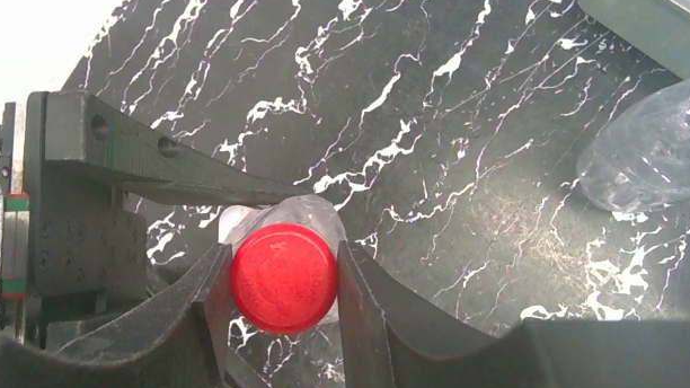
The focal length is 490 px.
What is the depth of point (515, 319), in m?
0.406
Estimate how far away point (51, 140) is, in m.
0.143
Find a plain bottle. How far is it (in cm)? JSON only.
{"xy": [684, 144], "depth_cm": 24.1}
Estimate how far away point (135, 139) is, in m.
0.165
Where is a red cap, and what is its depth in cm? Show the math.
Position in the image: (283, 281)
Opposite edges: (284, 223), (284, 334)
Apparent size = 334 - 223 = 111 px
Actual size ≈ 3.2 cm
Distance = focal length * actual size / apparent size = 490 * 3.2 / 111 = 14.1 cm
